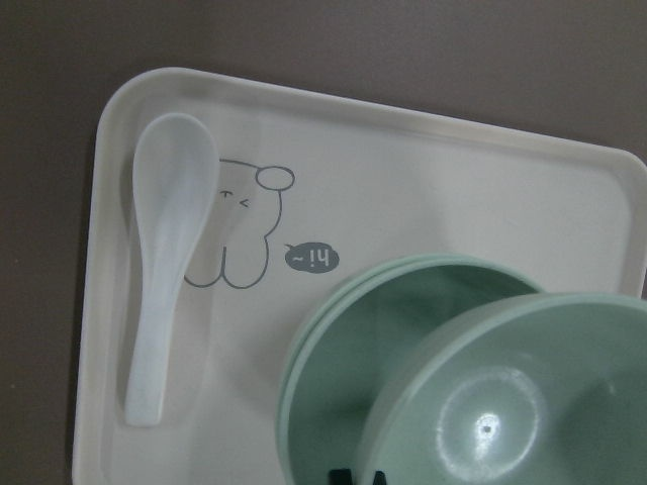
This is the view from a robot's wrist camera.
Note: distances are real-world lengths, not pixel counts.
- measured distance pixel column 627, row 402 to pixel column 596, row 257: 0.123m.
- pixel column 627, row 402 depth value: 0.187m.
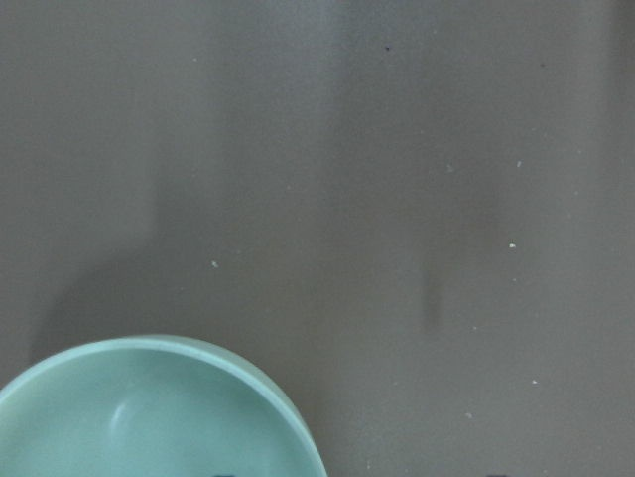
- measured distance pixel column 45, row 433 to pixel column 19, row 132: 0.131m.
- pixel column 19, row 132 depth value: 0.206m.
